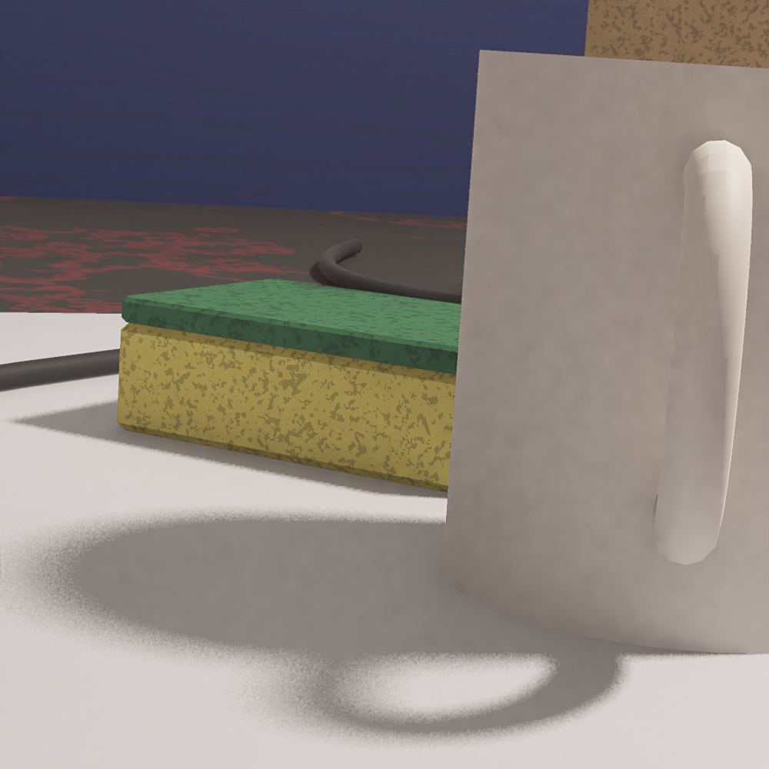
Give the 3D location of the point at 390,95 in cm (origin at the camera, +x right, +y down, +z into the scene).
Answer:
(0.3, -16.4, 113.1)

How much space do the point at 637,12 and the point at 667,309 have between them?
184 mm

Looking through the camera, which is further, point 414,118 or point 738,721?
point 414,118

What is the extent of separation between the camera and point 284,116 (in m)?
1.12

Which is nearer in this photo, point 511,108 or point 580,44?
point 511,108

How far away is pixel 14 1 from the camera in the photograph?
3.522 ft

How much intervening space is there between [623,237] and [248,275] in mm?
493

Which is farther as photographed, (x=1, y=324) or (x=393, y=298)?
(x=1, y=324)

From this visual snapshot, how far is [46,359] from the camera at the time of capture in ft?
1.72

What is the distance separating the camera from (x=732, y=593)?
0.32 meters

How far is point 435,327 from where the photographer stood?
0.45 metres

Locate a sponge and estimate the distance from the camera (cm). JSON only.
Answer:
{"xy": [296, 375], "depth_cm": 44.1}

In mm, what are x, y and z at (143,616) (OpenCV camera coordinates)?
(-39, 38, 322)

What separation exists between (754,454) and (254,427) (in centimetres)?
15.8

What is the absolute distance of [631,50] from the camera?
48.2cm

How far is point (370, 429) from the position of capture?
0.43m

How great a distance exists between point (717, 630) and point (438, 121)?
84.0cm

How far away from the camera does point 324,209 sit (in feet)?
3.72
